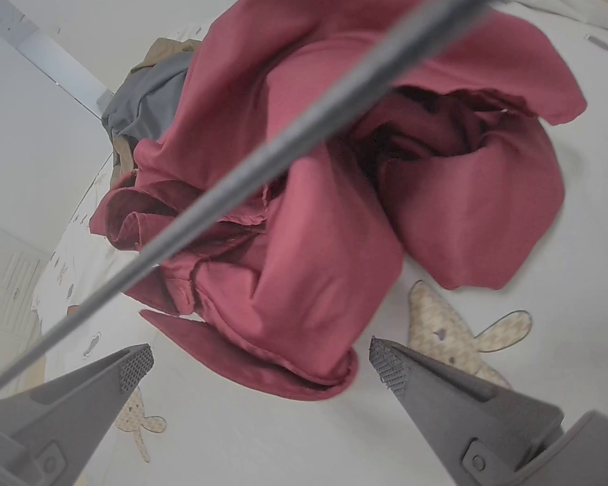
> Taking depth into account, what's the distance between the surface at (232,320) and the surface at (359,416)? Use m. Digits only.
0.090
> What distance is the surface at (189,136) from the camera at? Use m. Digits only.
0.106
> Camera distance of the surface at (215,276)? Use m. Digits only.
0.126
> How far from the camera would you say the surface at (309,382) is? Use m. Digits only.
0.111
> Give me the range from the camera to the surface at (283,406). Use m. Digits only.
0.137
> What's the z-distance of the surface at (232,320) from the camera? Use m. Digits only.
0.110
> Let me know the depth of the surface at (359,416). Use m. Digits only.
0.119
